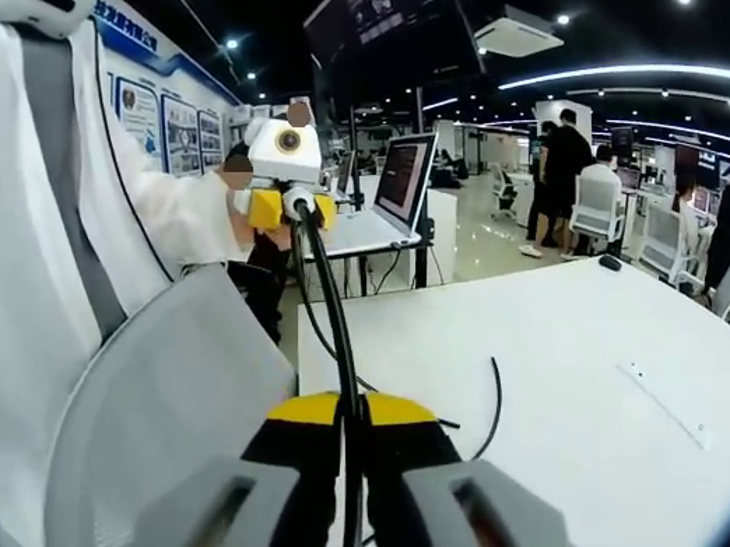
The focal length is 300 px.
In this image, the spot at pixel (527, 178) is behind the spot at pixel (188, 249) by roughly three hundred fifteen centimetres.
The photo places the spot at pixel (388, 432) at a depth of eight centimetres.
The spot at pixel (172, 469) has a depth from the camera of eighteen centimetres.
The camera depth at the spot at pixel (541, 382) is forty centimetres.
The spot at pixel (174, 448) lies at roughly twenty centimetres from the camera.
The spot at pixel (242, 32) lies at roughly two hundred thirty-two centimetres from the camera.
